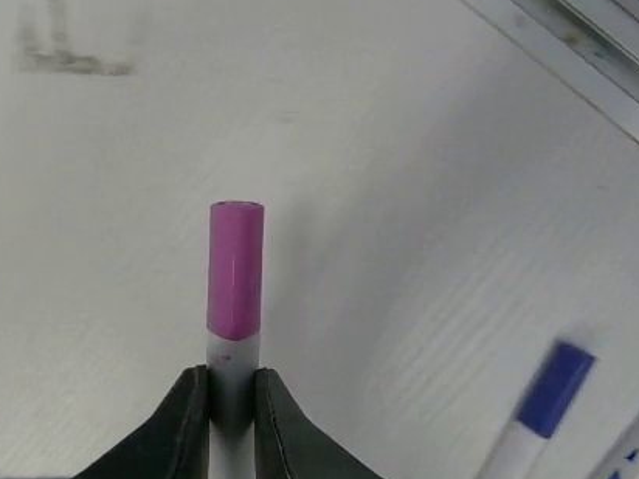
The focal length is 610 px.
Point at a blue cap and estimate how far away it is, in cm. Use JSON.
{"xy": [557, 382], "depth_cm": 19.6}
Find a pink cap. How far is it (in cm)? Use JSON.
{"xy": [236, 219], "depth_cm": 13.6}
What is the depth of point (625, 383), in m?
0.199
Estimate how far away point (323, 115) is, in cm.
20.4
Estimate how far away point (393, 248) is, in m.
0.206
